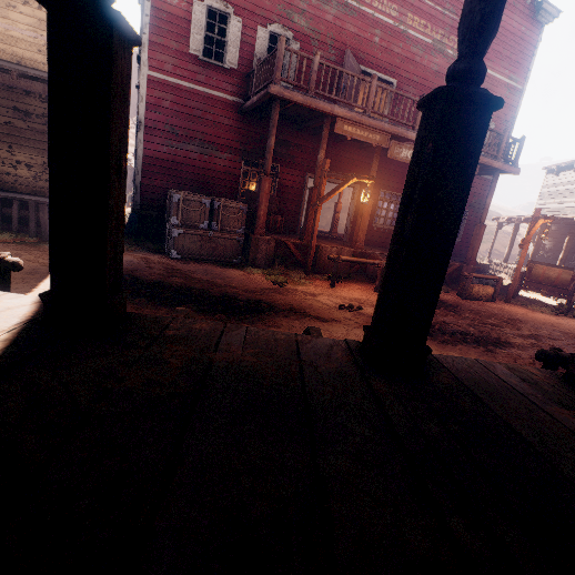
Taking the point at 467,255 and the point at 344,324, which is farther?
the point at 467,255

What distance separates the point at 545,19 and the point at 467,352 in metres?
18.1

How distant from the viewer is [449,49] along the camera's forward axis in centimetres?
1474

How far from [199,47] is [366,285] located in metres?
8.95

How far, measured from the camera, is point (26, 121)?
404 inches

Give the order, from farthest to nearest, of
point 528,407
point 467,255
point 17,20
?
1. point 467,255
2. point 17,20
3. point 528,407

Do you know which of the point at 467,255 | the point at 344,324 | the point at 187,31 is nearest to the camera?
the point at 344,324

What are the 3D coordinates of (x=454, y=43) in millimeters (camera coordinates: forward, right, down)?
(14781, 6743, -9762)

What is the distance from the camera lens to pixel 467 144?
6.50ft

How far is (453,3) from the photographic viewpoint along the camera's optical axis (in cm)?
1431

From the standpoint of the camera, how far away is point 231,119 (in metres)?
12.3

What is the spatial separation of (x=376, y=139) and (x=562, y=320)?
27.2ft

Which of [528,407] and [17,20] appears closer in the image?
[528,407]

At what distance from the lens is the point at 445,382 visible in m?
2.24

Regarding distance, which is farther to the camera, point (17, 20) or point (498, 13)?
point (17, 20)

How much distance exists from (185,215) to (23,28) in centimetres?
617

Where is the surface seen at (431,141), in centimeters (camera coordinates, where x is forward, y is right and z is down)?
(199, 79, -80)

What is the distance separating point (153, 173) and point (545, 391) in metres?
12.1

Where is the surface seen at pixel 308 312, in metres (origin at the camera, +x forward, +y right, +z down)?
(7.04, 0.41, 0.51)

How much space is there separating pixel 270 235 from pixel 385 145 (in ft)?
14.8

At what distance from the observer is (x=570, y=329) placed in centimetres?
1004

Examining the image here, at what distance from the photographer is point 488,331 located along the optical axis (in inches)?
317

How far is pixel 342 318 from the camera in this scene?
706 cm
